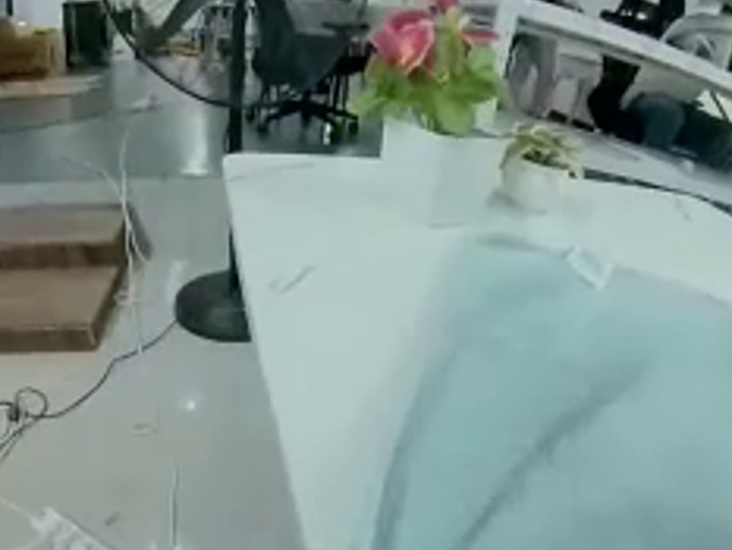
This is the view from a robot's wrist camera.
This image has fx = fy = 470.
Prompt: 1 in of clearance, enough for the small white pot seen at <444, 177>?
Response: No

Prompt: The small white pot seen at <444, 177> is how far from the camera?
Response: About 0.305 m

